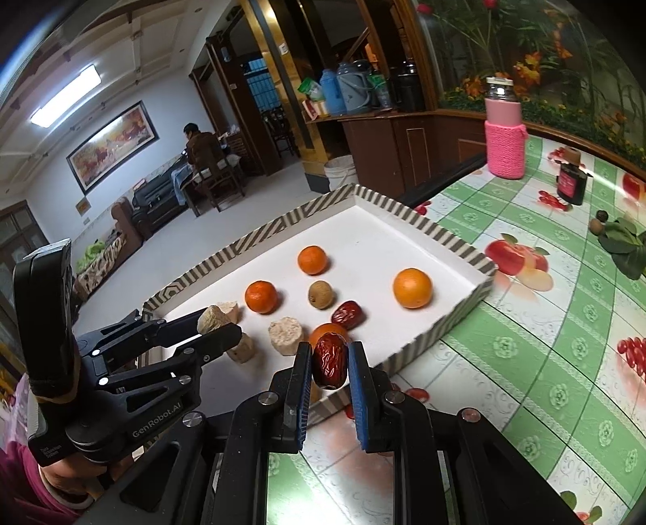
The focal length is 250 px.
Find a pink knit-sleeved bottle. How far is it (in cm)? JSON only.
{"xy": [505, 133], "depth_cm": 27.1}
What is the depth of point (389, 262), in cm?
25.2
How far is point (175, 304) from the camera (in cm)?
28.8
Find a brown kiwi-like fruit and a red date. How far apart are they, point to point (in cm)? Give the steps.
Brown kiwi-like fruit: pixel (321, 295), depth ≈ 22.2 cm
Red date: pixel (348, 313), depth ≈ 20.3 cm
Gap across the image ≈ 2.7 cm
Depth gap = 22.2 - 20.3 = 1.9 cm
Total distance = sqrt(gap across the image^2 + depth gap^2) = sqrt(2.7^2 + 1.9^2) = 3.3 cm
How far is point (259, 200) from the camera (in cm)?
270.7
